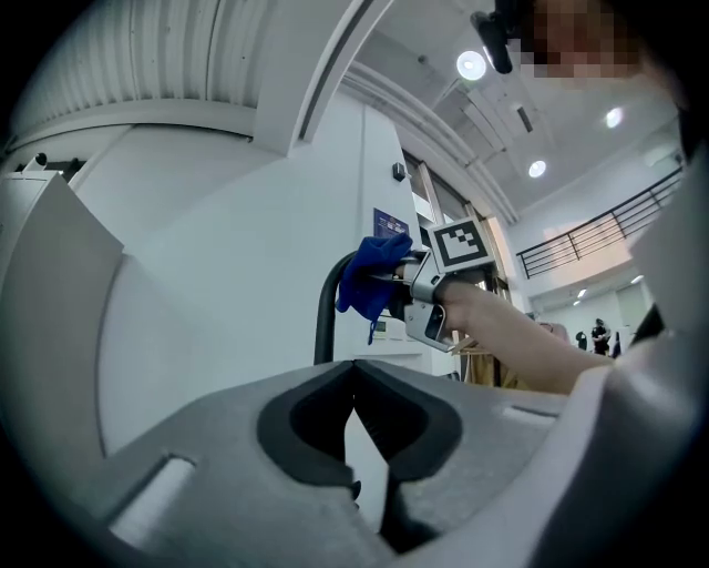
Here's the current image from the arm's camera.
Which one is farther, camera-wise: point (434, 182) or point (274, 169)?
point (434, 182)

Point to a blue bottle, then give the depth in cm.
not in view

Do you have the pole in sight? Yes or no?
yes

